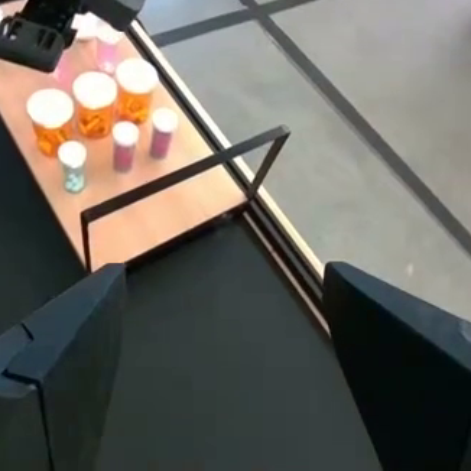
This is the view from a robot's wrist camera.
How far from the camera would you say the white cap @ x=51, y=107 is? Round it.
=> Roughly 47 cm.
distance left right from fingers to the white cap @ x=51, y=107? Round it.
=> About 15 cm left.
